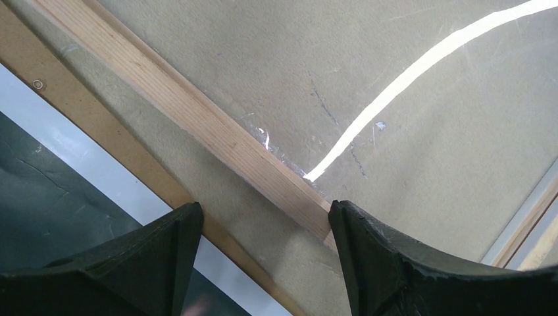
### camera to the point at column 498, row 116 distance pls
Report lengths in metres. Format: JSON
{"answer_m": 0.201}

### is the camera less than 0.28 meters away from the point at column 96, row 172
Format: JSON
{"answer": true}

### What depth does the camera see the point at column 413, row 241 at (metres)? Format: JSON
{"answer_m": 0.092}

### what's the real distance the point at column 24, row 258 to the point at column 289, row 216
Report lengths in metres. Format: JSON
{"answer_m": 0.131}

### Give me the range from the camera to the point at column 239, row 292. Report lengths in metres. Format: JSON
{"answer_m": 0.163}

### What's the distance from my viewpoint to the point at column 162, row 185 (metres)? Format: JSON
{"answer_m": 0.147}

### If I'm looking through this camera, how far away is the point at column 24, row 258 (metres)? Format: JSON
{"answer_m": 0.134}

